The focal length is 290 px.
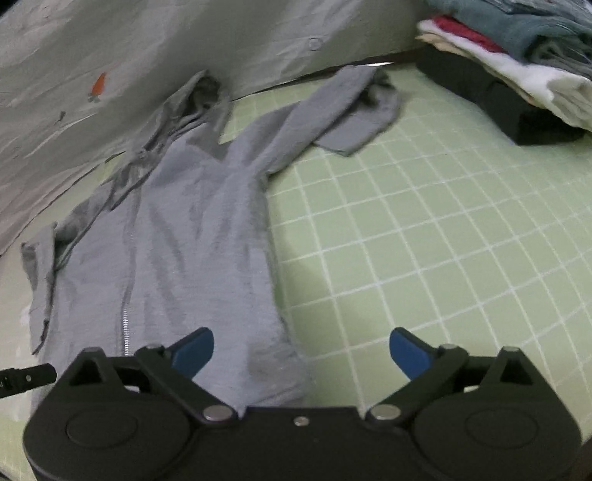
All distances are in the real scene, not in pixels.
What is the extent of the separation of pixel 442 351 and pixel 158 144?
544 millimetres

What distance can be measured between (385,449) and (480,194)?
0.291 meters

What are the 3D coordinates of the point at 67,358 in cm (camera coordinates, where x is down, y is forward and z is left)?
(13.1, 23.5, 27.1)

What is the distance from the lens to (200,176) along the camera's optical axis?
34.4 cm

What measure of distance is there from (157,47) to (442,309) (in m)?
0.595

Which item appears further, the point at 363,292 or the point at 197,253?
the point at 197,253

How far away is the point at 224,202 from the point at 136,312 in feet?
0.504

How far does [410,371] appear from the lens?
0.098 metres

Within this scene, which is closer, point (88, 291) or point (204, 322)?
point (204, 322)

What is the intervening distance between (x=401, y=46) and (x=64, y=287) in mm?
721

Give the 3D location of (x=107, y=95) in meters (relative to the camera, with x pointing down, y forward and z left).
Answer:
(-0.305, 0.437, 0.386)

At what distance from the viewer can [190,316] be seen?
23.6 centimetres

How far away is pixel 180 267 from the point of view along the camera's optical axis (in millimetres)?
274

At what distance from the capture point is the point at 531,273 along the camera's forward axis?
0.189 metres

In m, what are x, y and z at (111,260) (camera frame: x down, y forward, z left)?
(0.021, 0.311, 0.236)

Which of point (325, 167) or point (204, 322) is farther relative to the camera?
point (325, 167)

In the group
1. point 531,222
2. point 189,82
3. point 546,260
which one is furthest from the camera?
point 189,82

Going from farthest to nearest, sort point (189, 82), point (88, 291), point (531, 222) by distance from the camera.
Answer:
point (189, 82) > point (88, 291) > point (531, 222)

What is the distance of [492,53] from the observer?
9.92 inches

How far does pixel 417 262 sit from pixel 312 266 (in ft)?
0.296

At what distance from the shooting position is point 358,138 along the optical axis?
34.9 cm

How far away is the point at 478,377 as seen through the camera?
2.72 inches

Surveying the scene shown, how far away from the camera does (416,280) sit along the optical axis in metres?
0.215
